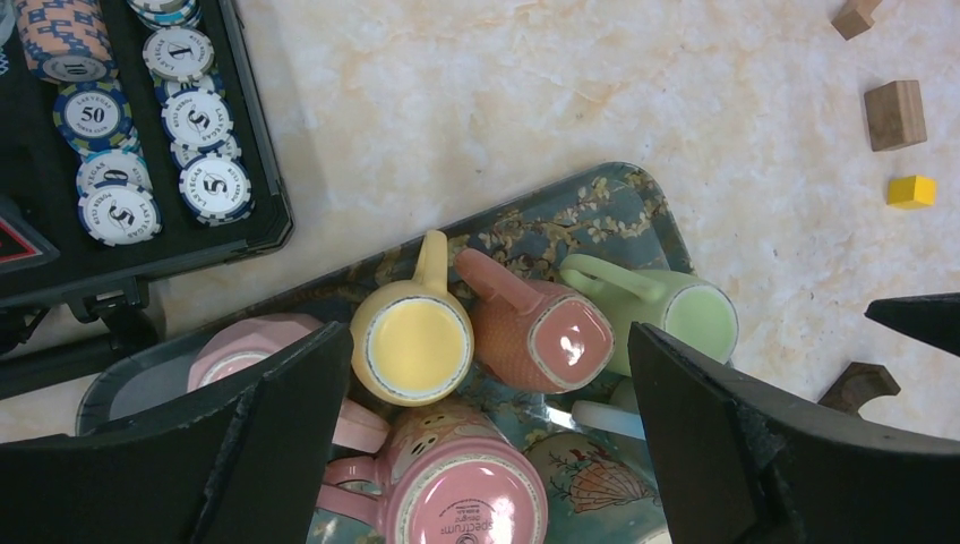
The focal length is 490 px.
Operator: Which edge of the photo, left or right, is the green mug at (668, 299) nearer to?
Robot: Right
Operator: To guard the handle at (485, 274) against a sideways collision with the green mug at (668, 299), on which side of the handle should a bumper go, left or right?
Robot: Right
